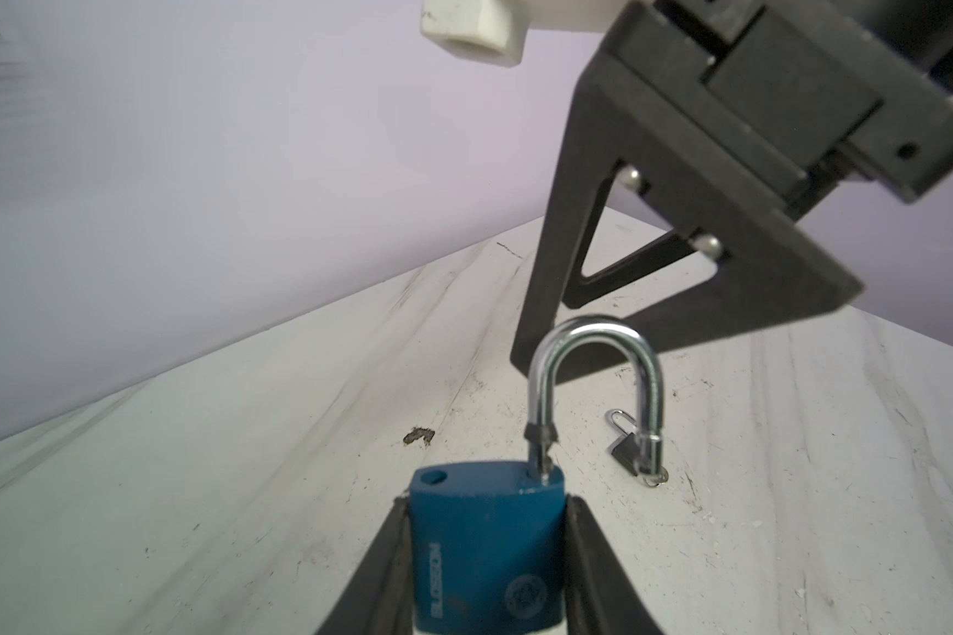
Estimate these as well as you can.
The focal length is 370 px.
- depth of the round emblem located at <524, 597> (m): 0.084
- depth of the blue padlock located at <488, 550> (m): 0.083
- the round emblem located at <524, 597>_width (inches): 0.4
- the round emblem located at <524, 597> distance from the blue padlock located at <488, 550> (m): 0.013
